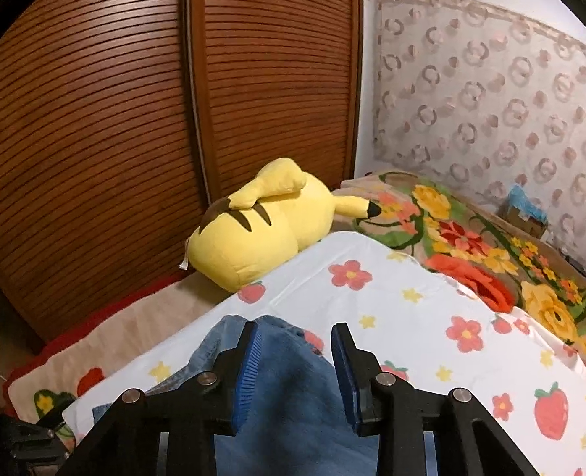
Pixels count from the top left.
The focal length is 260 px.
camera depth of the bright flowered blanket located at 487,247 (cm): 86
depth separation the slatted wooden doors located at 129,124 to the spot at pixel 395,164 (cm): 149
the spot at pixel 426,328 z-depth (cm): 24
